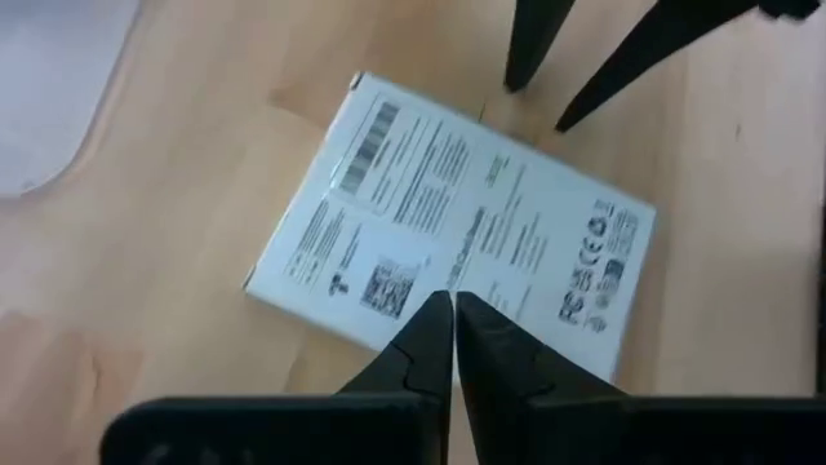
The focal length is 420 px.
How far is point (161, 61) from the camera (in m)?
0.15
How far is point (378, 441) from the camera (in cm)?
3.5
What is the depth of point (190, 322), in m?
0.13
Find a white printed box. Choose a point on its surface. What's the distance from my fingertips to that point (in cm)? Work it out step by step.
Where the fingertips would meet: pixel (455, 309), depth ≈ 11.0 cm
White printed box: pixel (434, 207), depth ≈ 14.7 cm
Forward = object depth - fingertip depth = 14.7 - 11.0 = 3.7 cm
Right of the fingertips ≈ -0.4 cm
Down from the fingertips ≈ -2.9 cm
Straight-line distance = √(forward² + right² + down²) = √(3.7² + (-0.4)² + (-2.9)²) = 4.7 cm
